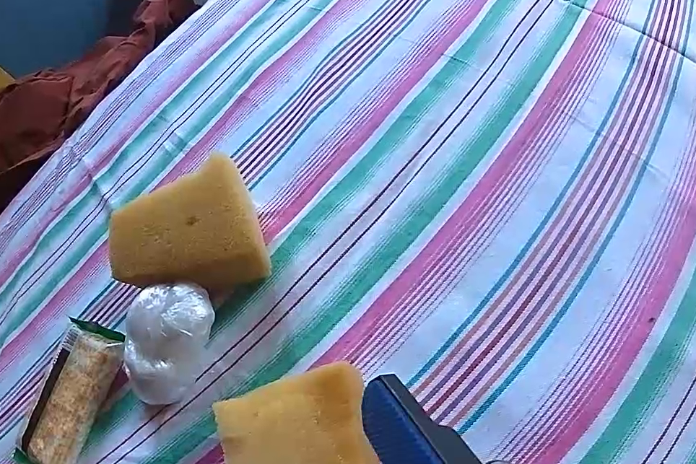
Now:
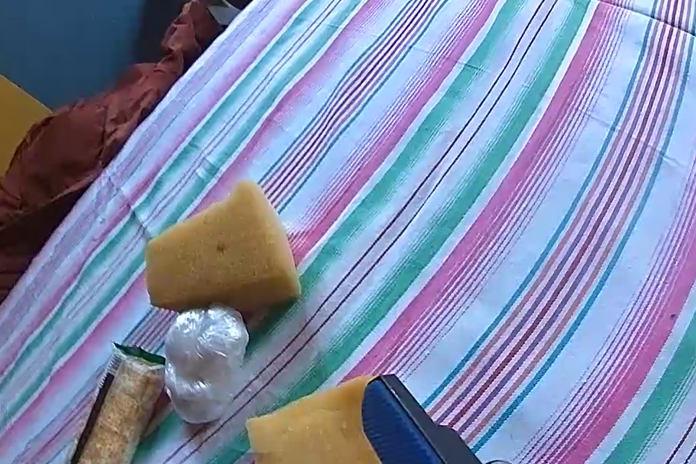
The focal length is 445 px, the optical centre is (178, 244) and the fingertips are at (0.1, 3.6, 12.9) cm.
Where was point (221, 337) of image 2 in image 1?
[186, 314]
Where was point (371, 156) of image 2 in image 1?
[349, 139]
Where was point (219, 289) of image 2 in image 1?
[187, 264]
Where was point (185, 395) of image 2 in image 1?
[145, 375]
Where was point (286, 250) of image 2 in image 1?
[257, 228]
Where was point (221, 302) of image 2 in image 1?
[187, 279]
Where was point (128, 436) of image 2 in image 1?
[82, 415]
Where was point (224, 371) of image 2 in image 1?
[187, 350]
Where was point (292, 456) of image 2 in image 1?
[262, 443]
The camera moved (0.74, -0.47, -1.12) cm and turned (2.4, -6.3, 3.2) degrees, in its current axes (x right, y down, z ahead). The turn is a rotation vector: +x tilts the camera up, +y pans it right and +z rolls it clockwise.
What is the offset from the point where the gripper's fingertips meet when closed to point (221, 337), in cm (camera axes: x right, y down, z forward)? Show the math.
In image 1: (186, 314)
Lens distortion: small
Without the rotation = (186, 314) rotated by (-2.4, 6.3, -3.2) degrees = (240, 332)
Shift in x = 240 − 221 = 19 px
Pixels from centre = 240 − 178 = 62 px
Depth = (focal length × move right − pixels from centre × move ahead) / shift = (445 × 0.74 − 62 × (-1.12)) / 19 = (329.3 − (-69.44)) / 19 = 398.74 / 19 = 21.0 cm
Right of the camera = (x − centre x) × depth / focal length = (221 − 178) × 21.0 / 445 = 2.0 cm
Down from the camera = (y − centre y) × depth / focal length = (337 − 244) × 21.0 / 445 = 4.4 cm
From the fingertips = (right, down, depth) − fingertips = (2.0, 4.4, 21.0) − (0.1, 3.6, 12.9) = (1.9, 0.8, 8.1) cm
Between the fingers? no
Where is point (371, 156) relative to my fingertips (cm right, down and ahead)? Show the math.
In image 1: (349, 139)
Lens distortion: too large to triangulate
Estimated depth ≈ 23.8 cm
Right of the camera ≈ 11.2 cm
Down from the camera ≈ -5.1 cm
From the fingertips = (right, down, depth) − fingertips = (11.2, -5.1, 23.8) − (0.1, 3.6, 12.9) = (11.1, -8.7, 10.9) cm
Between the fingers? no
